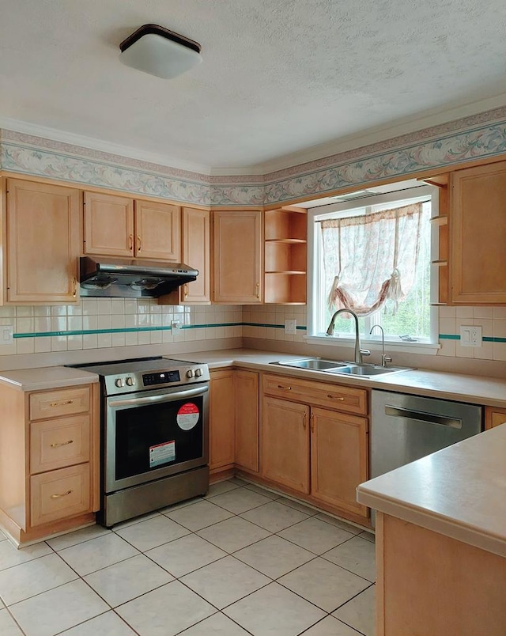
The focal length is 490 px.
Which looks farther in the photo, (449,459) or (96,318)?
(96,318)

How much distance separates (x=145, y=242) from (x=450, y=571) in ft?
9.80

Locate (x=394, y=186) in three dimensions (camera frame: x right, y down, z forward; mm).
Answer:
(957, -887, 3301)

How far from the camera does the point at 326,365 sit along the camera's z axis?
378cm

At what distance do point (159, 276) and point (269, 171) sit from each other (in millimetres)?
1273

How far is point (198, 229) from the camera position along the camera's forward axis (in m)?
3.92

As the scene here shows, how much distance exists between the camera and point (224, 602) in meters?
2.25

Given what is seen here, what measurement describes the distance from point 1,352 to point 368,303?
2.58m

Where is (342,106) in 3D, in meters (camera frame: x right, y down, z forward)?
(0.51, -1.19, 2.76)

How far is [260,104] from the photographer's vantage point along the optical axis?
2.74 metres

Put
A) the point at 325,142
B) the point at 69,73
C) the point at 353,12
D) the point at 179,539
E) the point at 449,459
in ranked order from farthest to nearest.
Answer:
the point at 325,142
the point at 179,539
the point at 69,73
the point at 353,12
the point at 449,459

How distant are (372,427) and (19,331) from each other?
2.35 m

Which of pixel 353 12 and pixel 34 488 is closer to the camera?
pixel 353 12

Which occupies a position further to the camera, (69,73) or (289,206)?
(289,206)

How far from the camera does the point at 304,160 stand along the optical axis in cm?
365

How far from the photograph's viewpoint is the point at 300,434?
3293 mm

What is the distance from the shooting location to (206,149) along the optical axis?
139 inches

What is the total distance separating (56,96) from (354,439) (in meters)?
2.57

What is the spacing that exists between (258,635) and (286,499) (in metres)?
1.39

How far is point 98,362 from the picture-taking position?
11.7 feet

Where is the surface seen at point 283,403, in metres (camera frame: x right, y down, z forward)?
(0.21, 0.59, 3.40)

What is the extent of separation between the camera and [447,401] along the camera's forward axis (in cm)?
252

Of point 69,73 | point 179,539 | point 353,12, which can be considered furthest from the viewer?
point 179,539
